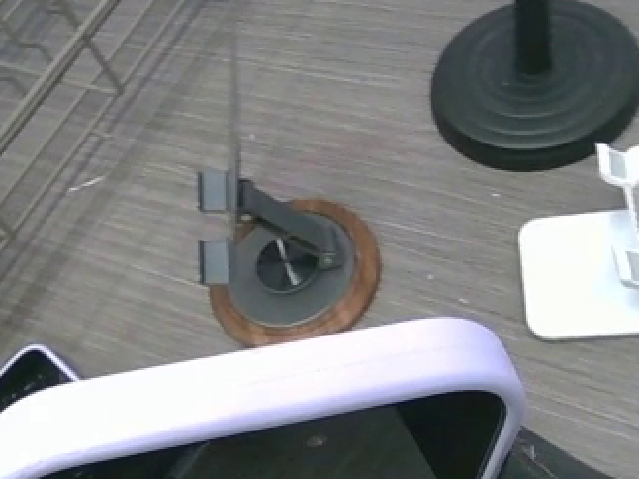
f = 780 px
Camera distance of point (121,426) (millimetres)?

Its depth is about 92 millimetres.

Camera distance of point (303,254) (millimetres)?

Its depth is about 404 millimetres.

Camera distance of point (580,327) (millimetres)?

Its depth is about 354 millimetres.

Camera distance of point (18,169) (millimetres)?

Its depth is about 515 millimetres.

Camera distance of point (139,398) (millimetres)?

Its depth is about 94 millimetres.

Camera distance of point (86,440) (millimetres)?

Its depth is about 91 millimetres.

